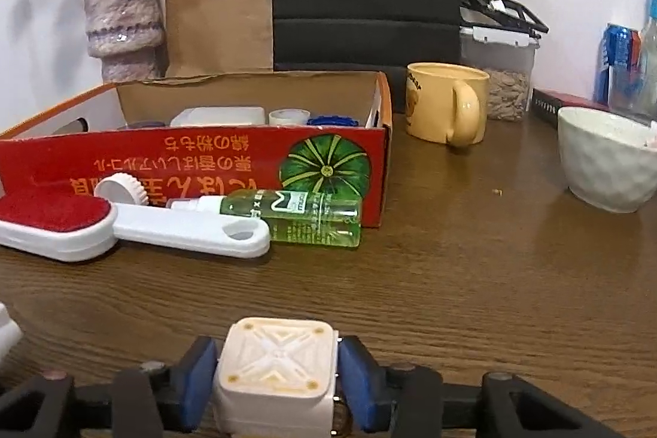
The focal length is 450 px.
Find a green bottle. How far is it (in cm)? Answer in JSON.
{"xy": [298, 217], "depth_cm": 27.0}
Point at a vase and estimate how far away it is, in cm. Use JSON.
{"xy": [122, 12], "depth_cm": 61.7}
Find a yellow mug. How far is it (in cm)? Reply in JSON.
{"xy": [444, 96], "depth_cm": 42.6}
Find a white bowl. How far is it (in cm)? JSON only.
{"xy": [611, 169], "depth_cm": 28.1}
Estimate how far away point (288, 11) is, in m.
0.556
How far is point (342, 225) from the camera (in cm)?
27.0
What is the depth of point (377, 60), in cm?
54.9
